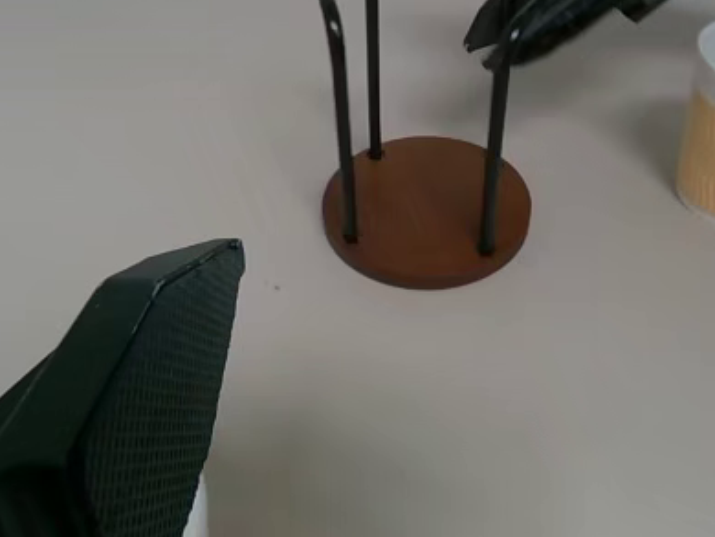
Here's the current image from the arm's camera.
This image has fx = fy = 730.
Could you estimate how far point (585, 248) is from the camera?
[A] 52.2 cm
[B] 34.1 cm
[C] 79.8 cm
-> [B]
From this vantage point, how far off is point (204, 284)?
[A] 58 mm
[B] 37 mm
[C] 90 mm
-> [C]
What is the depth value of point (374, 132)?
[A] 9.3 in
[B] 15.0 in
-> [B]
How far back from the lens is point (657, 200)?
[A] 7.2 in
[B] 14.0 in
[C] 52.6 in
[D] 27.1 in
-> [B]
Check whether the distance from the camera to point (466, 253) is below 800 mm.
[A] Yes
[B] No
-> [A]
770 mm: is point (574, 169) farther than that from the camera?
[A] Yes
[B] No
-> [B]
